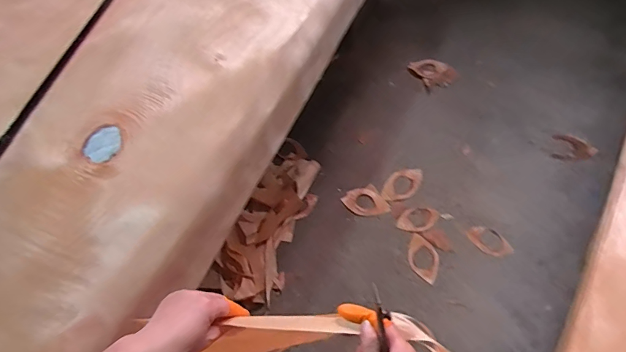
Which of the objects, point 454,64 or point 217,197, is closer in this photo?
point 217,197

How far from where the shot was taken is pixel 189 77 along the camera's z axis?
0.862 meters

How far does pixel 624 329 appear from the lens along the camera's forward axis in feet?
3.065

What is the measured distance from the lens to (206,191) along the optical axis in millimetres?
785

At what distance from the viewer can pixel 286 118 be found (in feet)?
3.244

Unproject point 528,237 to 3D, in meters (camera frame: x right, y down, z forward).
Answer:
(0.742, 0.210, 1.446)

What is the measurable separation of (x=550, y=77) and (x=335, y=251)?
118.0cm

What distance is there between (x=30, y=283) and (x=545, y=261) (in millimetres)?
1435

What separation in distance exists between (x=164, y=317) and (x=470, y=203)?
1.291 m

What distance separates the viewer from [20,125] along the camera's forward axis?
2.627 feet

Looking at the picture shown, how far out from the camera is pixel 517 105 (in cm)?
164.8

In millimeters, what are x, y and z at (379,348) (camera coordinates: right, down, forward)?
(66, 173, 418)

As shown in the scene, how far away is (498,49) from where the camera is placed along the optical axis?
6.050 feet

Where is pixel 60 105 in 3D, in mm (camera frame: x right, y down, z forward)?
(-513, -142, 826)

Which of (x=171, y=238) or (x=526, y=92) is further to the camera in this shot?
(x=526, y=92)

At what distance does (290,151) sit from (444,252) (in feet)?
2.222

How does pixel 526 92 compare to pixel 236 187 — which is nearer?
pixel 236 187

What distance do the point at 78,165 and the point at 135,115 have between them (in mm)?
143

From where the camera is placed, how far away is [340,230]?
4.906 ft

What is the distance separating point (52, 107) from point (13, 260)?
1.019ft

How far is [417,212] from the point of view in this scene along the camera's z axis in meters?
1.499

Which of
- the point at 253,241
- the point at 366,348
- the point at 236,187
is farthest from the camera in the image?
the point at 253,241

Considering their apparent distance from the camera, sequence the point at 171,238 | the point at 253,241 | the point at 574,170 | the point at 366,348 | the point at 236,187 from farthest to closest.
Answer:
the point at 574,170 → the point at 253,241 → the point at 236,187 → the point at 171,238 → the point at 366,348
